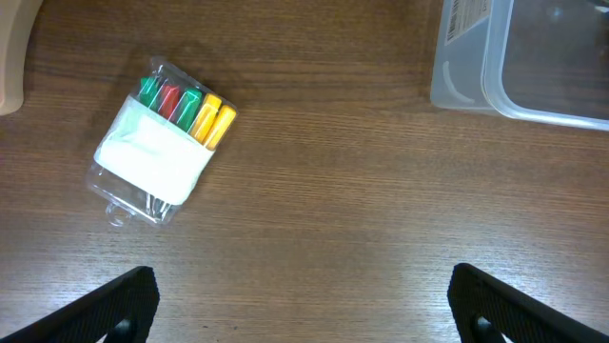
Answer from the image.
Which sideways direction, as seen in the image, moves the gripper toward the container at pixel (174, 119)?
left

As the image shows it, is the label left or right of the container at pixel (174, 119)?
right

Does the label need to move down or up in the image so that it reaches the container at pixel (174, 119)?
down

